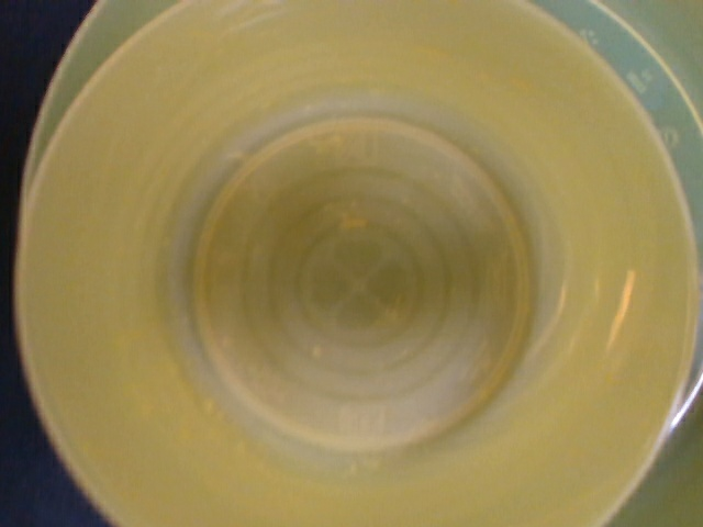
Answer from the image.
| range the surface at [353, 147] to the surface at [336, 290] | 3 centimetres |
| the surface at [500, 408] depth value | 16 centimetres |
| the surface at [551, 292] camera distance | 16 centimetres |
